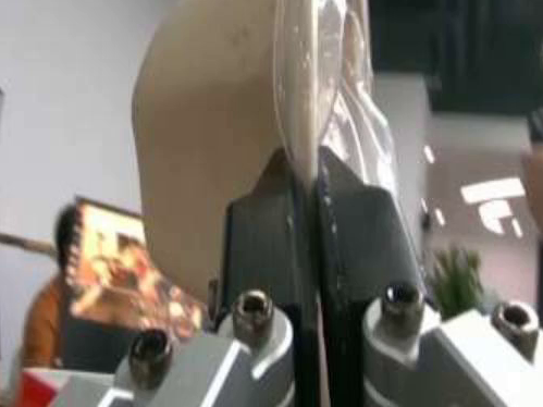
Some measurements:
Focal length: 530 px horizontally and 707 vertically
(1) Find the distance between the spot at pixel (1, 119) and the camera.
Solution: about 2.90 meters
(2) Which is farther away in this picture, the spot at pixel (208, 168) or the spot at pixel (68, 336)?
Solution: the spot at pixel (68, 336)
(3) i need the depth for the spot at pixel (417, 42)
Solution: about 5.56 meters
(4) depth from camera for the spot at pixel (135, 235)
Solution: about 1.48 meters
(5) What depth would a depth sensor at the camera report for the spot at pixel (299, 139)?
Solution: about 0.12 meters
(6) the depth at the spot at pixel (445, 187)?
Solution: about 5.75 meters
